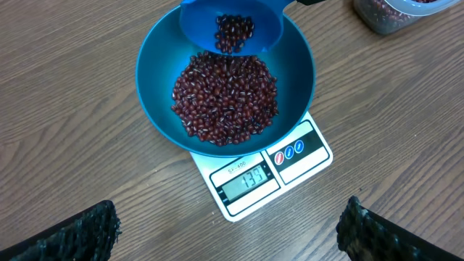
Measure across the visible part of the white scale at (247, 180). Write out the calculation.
Real size ≈ 15.1 cm
Edge pixels: (209, 189), (319, 132)
Size in pixels = √((319 - 209)² + (189 - 132)²) = 124 px
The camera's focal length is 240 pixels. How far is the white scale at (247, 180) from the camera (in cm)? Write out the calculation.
Distance = focal length · real size / size in pixels = 240 · 15.1 / 124 = 29.2 cm
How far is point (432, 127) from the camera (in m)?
0.319
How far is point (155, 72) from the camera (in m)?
0.246
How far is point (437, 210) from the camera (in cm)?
29.2
